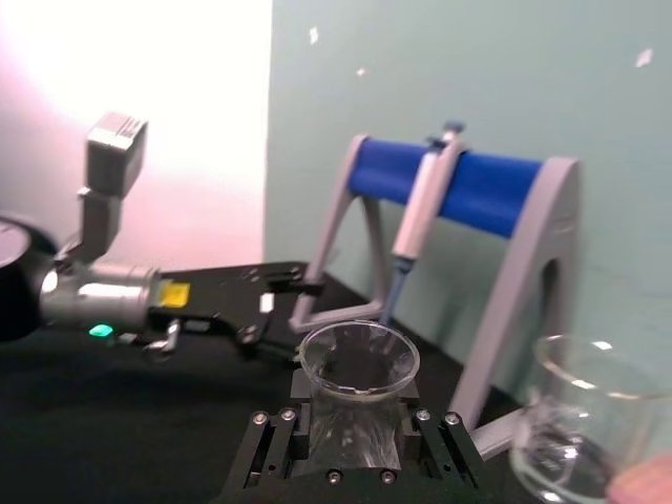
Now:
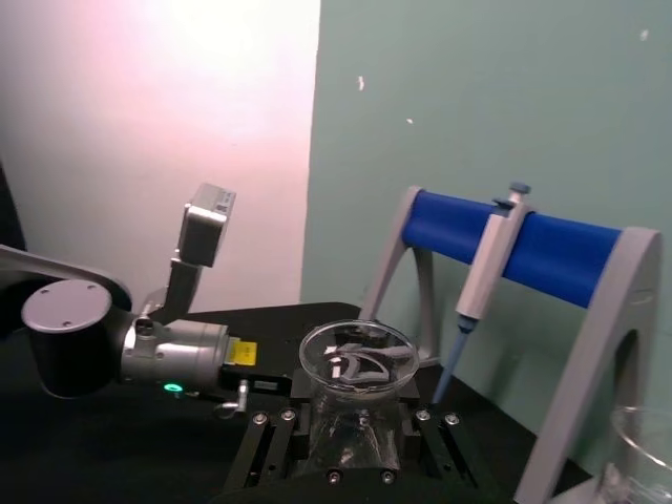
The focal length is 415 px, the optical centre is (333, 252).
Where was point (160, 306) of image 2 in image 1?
[77, 243]
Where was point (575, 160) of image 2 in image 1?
[514, 100]
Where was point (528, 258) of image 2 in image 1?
[461, 196]
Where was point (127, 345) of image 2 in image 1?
[47, 288]
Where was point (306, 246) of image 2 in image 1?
[266, 205]
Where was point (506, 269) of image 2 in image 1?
[443, 208]
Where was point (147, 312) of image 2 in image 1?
[65, 250]
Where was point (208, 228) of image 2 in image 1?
[111, 156]
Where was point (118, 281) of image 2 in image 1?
[42, 226]
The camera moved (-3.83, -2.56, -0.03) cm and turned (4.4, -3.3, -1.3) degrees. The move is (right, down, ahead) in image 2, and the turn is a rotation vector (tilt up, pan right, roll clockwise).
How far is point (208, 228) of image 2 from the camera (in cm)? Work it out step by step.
Match in image 1: (111, 156)
Lens distortion: small
Without the rotation = (111, 156) rotated by (-4.4, 3.3, 1.3) degrees = (146, 187)
Shift in x = 146 − 208 = -62 px
Pixels from centre = 146 − 333 = -187 px
Depth = (focal length × move right − pixels from centre × move ahead) ÷ shift = (415 × (-3.83) − (-187) × (-0.03)) ÷ (-62) = (-1589.45 − 5.61) ÷ (-62) = -1595.06 ÷ (-62) = 25.7 cm
